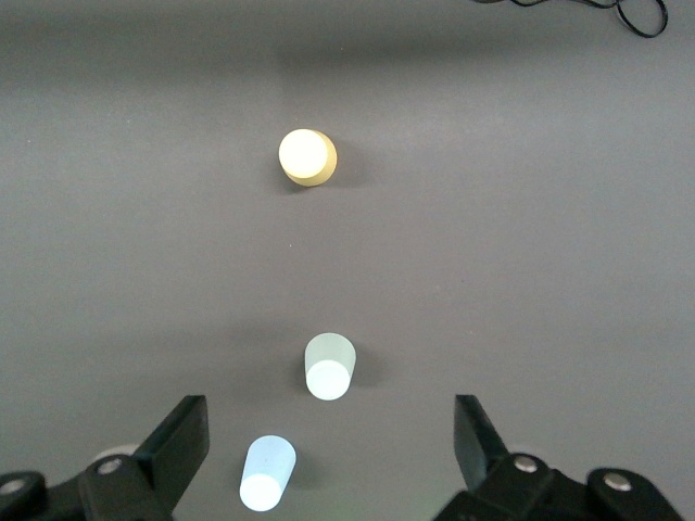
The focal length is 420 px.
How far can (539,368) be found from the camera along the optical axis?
63.4 centimetres

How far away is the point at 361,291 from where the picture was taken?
612mm

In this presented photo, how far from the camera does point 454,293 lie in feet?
2.013

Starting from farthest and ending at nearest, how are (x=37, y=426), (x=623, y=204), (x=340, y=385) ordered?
(x=37, y=426) → (x=623, y=204) → (x=340, y=385)

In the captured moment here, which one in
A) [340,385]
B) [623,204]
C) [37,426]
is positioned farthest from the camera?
[37,426]

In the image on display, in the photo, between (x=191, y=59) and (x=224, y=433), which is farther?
(x=224, y=433)

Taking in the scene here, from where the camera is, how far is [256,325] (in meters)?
0.620

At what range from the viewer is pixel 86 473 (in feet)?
0.333

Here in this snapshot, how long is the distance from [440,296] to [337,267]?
15.7 centimetres

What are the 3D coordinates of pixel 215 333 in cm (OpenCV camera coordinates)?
(-20.0, 10.6, 62.2)

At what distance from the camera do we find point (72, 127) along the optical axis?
1.870 feet

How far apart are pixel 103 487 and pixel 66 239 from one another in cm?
61.4

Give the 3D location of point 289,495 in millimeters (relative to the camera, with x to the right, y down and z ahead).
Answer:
(-98, 375, 669)

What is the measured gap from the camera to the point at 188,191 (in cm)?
58.6

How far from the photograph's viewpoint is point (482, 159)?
58.1 cm

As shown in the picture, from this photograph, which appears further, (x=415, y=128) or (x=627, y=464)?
(x=627, y=464)

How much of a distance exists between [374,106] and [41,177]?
473mm

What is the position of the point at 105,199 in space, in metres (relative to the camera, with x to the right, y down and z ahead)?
(-0.344, -0.089, 0.587)

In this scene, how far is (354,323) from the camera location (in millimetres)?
620

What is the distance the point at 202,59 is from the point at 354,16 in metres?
0.210

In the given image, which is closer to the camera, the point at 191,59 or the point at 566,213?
the point at 191,59

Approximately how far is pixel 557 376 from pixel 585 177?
0.298m

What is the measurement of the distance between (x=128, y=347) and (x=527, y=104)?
26.38 inches
